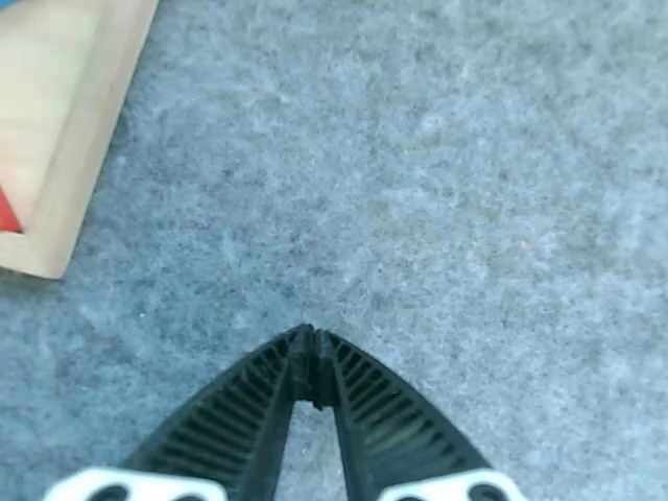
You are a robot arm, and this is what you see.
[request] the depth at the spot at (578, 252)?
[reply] 14.2 centimeters.
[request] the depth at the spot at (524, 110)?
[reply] 14.8 centimeters.
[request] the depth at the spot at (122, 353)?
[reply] 13.4 centimeters.
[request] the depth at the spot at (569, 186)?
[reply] 14.5 centimeters.
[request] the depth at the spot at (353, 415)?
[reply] 9.1 centimeters.
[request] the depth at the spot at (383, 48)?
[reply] 15.0 centimeters.
